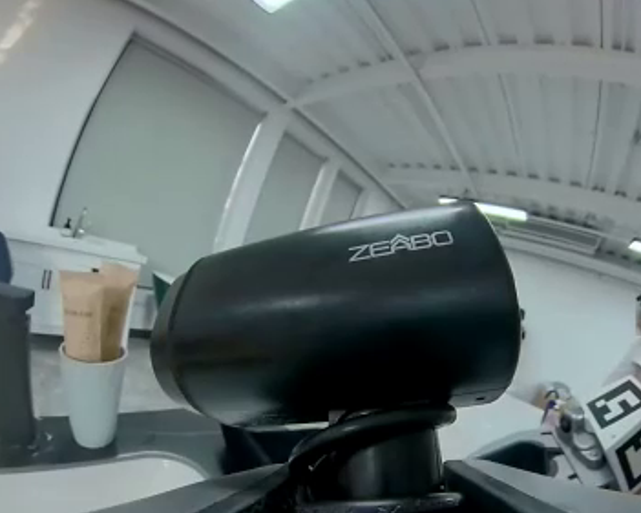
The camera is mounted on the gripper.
Work out how far the surface at (165,251) is from the camera's viewpoint.
A: 6.25 m B: 1.80 m C: 2.72 m D: 4.13 m

C: 2.72 m

Give me the depth of the hair dryer at (342,320).
A: 0.05 m B: 0.16 m C: 0.09 m

C: 0.09 m

Estimate, in the real 3D scene, the distance from the surface at (568,356) to the hair dryer at (342,320).
A: 10.20 m B: 4.80 m

B: 4.80 m

Tell me the distance from the viewpoint to the surface at (444,194).
A: 1.58 m B: 2.55 m C: 0.98 m D: 4.13 m

D: 4.13 m

What's the camera's distance to the surface at (176,236)?
A: 9.92 m B: 18.70 m C: 2.79 m D: 5.26 m

C: 2.79 m

Please estimate how far the surface at (419,221) lies from the surface at (203,114).
A: 1.73 m B: 3.29 m

B: 3.29 m

